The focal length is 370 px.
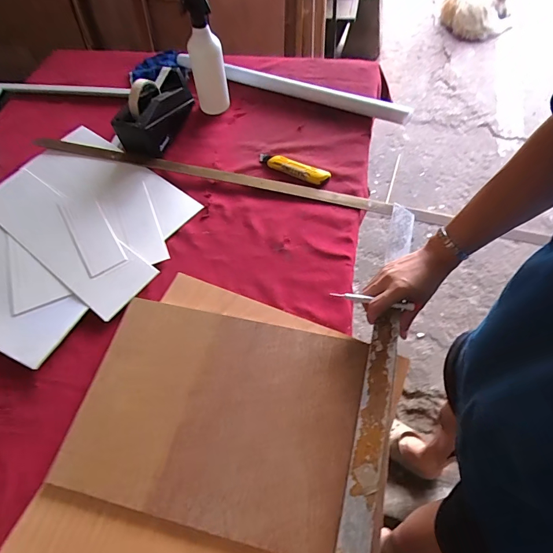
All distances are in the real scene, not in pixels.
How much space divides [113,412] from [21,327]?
0.742 feet

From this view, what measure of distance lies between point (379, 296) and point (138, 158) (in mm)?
577

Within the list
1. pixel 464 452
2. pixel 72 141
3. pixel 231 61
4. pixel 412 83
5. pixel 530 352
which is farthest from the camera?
pixel 412 83

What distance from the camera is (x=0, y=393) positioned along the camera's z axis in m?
0.56

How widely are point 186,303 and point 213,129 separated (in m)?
0.45

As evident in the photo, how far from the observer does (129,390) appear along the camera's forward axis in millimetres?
547

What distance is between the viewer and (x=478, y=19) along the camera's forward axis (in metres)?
2.23

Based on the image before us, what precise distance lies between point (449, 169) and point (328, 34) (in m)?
0.95

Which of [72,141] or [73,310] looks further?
[72,141]

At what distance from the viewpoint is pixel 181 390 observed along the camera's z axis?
1.798 feet

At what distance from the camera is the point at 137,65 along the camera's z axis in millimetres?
974

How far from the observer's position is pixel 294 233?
2.213ft

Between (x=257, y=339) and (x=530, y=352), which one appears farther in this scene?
(x=257, y=339)

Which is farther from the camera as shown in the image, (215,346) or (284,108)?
(284,108)

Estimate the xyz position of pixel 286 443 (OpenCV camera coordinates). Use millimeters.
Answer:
(13, 220, 493)

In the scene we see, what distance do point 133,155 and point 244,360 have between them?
1.679ft

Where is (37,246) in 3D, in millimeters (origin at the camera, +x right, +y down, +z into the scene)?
(-439, -56, 689)

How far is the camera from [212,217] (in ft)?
2.33

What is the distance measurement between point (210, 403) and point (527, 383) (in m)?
0.39

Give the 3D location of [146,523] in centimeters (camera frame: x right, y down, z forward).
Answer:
(-16.2, 30.7, 46.5)

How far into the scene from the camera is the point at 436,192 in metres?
1.68

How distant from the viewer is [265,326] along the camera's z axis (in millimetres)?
581

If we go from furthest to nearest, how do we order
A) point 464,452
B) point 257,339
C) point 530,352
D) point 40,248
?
1. point 40,248
2. point 257,339
3. point 464,452
4. point 530,352
